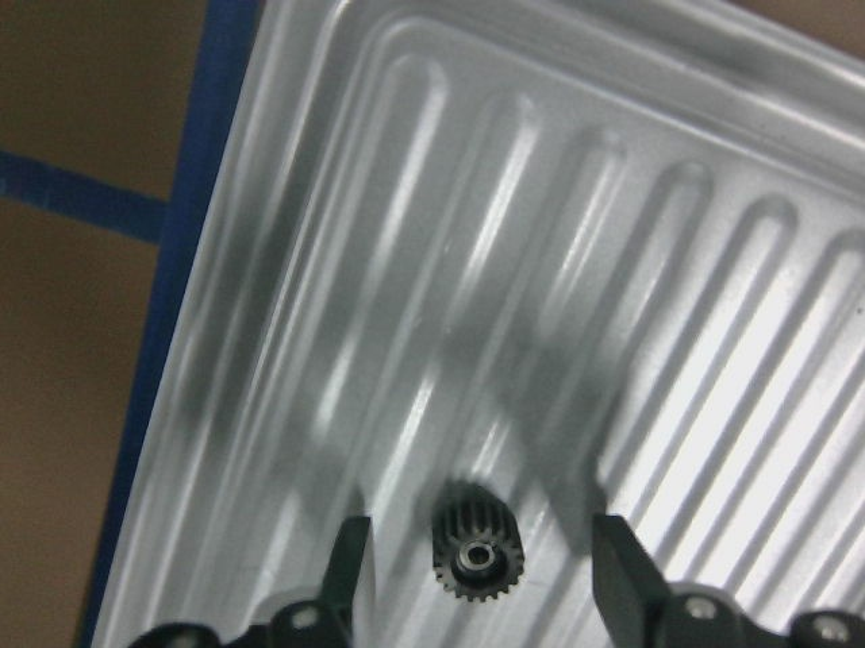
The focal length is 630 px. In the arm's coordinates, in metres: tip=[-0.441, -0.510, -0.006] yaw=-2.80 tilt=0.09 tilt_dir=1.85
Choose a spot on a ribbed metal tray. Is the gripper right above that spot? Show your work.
Ribbed metal tray: pixel (533, 250)
Where the gripper would land: (481, 550)
Error right in the picture ≈ 0.012 m
Error up in the picture ≈ 0.076 m
Picture right, in the arm's axes = (cos(yaw), sin(yaw)) = (cos(-2.80), sin(-2.80)) = (-0.942, -0.335)
Picture up, in the arm's axes = (-sin(yaw), cos(yaw)) = (0.335, -0.942)
Move = error right × picture right + error up × picture up = 0.012 × (-0.942, -0.335) + 0.076 × (0.335, -0.942) = (0.014, -0.076) m
New position = tip + move = (-0.441, -0.510) + (0.014, -0.076) = (-0.427, -0.586) m
Length of the move = √(0.014² + (-0.076)²) = 0.077 m
Lined up (within 0.02 m)? 0.077 ≥ 0.02, so no
